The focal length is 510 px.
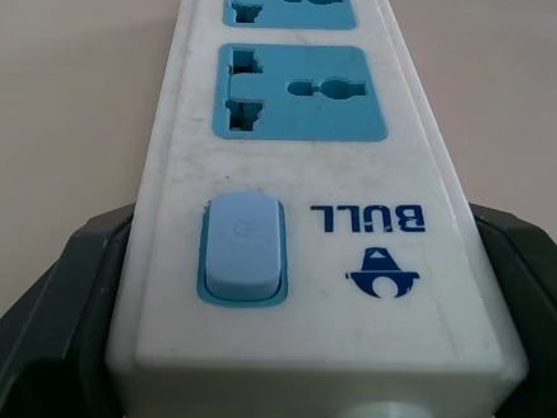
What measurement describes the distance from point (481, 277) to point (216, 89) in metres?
0.06

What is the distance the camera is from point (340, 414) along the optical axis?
0.233 feet

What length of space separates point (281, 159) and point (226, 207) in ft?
0.05

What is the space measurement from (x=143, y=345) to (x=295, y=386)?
0.02 metres

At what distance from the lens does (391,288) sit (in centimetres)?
7.1

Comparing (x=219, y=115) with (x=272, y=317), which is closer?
(x=272, y=317)

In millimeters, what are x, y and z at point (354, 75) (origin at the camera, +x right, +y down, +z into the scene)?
(16, -28, 104)

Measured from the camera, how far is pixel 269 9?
0.12m

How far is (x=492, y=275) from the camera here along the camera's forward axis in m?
0.07

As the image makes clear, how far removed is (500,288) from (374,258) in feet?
0.06

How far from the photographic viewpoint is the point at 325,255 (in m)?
0.07

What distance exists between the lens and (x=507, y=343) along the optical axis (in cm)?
6.8

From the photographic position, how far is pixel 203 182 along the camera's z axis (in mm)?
81

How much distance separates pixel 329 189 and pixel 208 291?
2.7 cm

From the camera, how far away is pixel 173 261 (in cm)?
7.1

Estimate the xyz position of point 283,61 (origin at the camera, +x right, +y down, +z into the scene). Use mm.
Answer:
(1, -31, 106)

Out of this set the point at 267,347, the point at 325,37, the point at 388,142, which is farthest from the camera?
the point at 325,37

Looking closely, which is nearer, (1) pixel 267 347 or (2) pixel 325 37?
(1) pixel 267 347

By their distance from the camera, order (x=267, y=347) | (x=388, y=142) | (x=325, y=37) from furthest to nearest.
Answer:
1. (x=325, y=37)
2. (x=388, y=142)
3. (x=267, y=347)

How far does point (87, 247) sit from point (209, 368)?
26 millimetres

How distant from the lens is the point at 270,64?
106 mm

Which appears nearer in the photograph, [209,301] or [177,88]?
[209,301]

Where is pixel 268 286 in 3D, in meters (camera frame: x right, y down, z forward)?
(-0.001, 0.010, 0.067)
